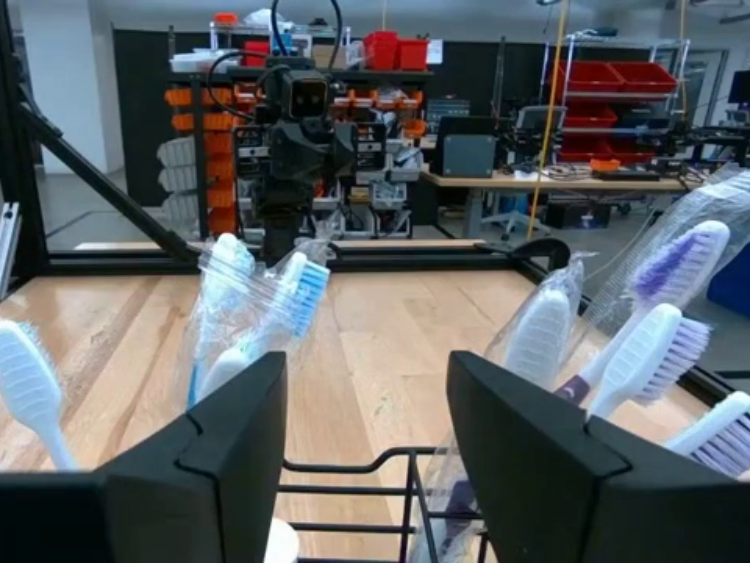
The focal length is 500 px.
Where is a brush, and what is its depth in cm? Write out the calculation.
Location: (664, 344)
Edge pixels: (619, 347), (668, 388)
Apparent size = sqrt((668 - 619)**2 + (388 - 347)**2) = 64 px
Physical size ~ 1.8 cm
Distance = focal length * physical size / apparent size = 500 * 1.8 / 64 = 14.1 cm
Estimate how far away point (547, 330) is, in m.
0.134
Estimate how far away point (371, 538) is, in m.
0.294
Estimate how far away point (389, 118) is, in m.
2.262
